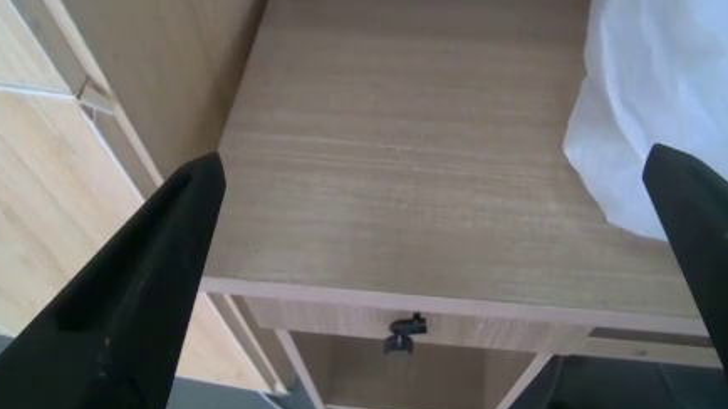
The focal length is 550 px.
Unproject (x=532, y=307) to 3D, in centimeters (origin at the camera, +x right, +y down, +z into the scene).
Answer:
(11.6, 7.1, 37.2)

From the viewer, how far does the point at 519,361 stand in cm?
64.2

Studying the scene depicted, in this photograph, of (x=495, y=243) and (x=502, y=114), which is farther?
(x=502, y=114)

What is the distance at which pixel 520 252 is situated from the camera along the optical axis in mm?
389

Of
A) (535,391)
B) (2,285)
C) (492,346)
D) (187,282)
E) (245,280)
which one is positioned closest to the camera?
(187,282)

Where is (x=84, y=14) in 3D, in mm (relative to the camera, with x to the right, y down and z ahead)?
(-161, -109, 310)

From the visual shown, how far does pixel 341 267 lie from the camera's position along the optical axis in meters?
0.385

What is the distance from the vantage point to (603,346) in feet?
1.535

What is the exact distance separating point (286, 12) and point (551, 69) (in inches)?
10.20

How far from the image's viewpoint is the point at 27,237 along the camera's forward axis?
0.536 meters

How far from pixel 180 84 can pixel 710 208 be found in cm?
40.1

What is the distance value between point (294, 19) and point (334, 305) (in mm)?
282

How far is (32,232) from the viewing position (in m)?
0.522

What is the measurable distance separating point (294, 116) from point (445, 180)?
0.139 m

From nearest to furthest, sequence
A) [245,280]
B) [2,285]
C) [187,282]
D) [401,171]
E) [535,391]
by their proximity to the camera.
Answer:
[187,282], [245,280], [401,171], [2,285], [535,391]

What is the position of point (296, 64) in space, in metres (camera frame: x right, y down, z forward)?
(-0.062, -0.127, 0.490)

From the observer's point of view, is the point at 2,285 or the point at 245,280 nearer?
the point at 245,280

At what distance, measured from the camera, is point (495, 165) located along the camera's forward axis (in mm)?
430

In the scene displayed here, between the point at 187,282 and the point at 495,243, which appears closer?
the point at 187,282

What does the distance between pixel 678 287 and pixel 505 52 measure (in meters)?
0.252

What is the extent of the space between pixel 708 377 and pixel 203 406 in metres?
0.943

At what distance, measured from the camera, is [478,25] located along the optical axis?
0.519 metres

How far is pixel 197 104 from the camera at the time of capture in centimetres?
46.0
